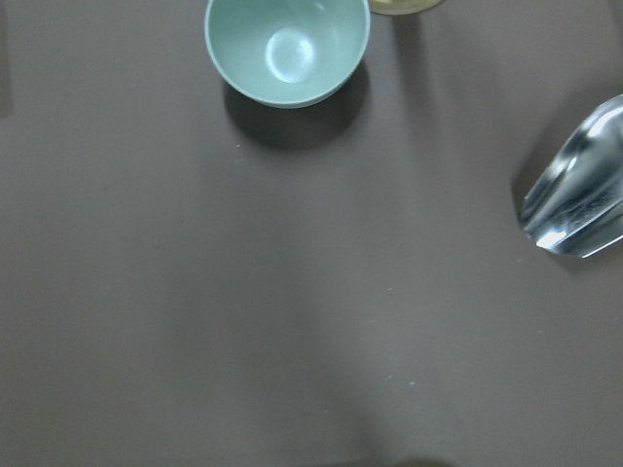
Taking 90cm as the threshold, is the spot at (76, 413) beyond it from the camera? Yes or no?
No.

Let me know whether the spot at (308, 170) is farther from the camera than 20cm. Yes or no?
Yes.

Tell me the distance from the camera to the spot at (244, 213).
40.8cm.

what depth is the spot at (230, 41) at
38.8cm.

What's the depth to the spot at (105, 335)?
41.0cm.

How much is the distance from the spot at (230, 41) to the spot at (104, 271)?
23.6cm.

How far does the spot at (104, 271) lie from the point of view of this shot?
41.4cm.

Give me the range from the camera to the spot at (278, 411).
39.4cm.

